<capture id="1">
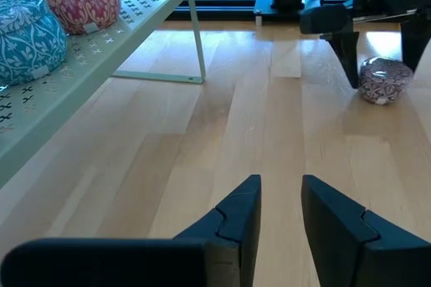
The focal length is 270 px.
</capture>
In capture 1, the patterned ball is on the right.
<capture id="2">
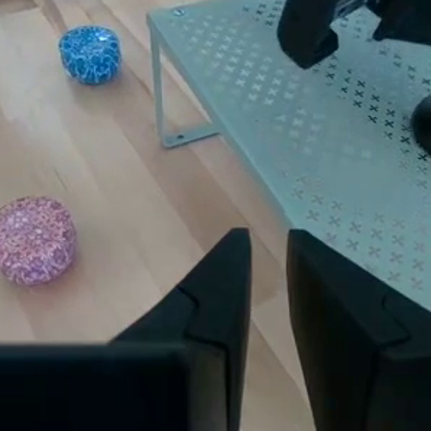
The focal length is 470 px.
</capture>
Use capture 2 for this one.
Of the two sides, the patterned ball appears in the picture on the left.
